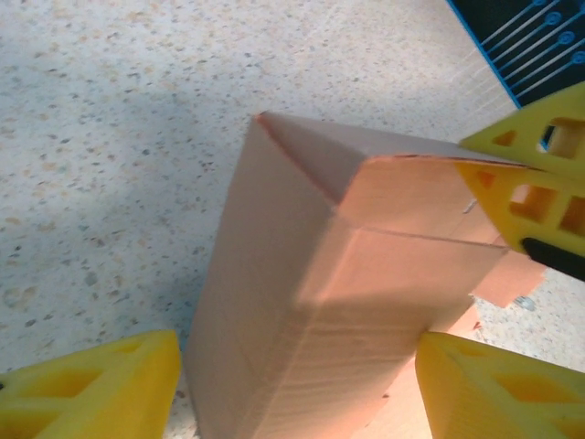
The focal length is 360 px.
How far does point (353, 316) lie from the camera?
2.96 inches

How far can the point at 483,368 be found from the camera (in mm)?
69

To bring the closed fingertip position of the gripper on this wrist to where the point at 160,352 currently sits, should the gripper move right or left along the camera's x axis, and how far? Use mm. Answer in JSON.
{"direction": "left", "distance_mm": 32}

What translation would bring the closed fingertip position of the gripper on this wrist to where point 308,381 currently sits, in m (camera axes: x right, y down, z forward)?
(0.003, 0.004, -0.009)

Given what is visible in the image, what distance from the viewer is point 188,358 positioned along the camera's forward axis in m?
0.134

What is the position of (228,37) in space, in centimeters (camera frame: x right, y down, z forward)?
(-4.1, -11.8, 23.0)

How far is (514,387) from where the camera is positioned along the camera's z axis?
2.74 inches

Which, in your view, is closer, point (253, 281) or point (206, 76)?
point (253, 281)

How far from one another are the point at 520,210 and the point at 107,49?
0.192m

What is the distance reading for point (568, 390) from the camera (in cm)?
6.2

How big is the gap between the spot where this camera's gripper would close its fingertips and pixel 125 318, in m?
0.075

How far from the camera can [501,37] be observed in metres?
0.598

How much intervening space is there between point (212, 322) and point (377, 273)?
0.062 metres

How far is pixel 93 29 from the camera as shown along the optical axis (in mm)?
174

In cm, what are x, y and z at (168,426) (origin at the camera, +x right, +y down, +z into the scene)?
(-4.4, 7.5, 12.7)

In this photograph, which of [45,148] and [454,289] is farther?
[45,148]

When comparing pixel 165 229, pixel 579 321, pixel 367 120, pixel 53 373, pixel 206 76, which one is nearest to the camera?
pixel 53 373

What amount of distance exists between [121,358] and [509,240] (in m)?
0.109

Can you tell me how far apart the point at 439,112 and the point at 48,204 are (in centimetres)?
36.2

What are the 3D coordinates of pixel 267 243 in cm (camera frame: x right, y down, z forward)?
(-0.6, 0.5, 7.9)

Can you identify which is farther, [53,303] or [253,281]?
[53,303]

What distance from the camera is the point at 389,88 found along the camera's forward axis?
33.2cm

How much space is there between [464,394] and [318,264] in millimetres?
38

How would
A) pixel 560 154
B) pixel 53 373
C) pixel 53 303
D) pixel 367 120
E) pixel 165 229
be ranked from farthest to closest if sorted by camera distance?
pixel 367 120 → pixel 165 229 → pixel 53 303 → pixel 560 154 → pixel 53 373

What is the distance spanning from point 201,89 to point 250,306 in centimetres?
15.2

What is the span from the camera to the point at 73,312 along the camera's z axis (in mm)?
124

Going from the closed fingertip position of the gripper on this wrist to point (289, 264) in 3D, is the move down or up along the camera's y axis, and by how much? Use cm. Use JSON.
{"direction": "up", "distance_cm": 2.5}
